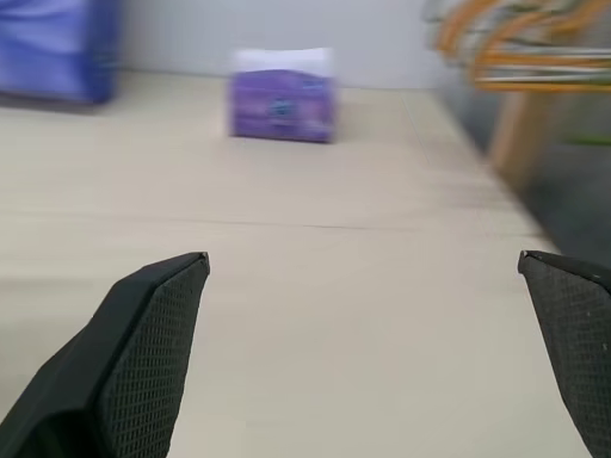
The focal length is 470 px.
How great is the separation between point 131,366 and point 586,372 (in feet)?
0.242

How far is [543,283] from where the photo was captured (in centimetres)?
9.5

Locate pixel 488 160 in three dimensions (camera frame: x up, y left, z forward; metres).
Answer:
(0.085, -0.227, 0.576)

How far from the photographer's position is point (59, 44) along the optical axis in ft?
1.790

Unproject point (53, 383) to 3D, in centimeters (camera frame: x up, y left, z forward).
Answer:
(-2.0, 3.3, 6.2)

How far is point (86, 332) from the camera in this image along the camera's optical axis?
7.0cm

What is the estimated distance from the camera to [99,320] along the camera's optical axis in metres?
0.072

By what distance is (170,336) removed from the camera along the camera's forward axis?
83 mm

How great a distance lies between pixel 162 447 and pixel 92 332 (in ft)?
0.081

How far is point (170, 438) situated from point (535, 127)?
512mm

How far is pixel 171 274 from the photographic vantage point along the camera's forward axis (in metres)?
0.087

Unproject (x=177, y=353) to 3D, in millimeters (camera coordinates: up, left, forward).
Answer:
(-23, 23, 87)

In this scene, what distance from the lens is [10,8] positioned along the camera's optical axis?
1.739ft

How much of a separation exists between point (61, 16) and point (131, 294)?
57.9cm

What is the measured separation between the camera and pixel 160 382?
0.078m

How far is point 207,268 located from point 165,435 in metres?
0.036

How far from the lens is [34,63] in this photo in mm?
555
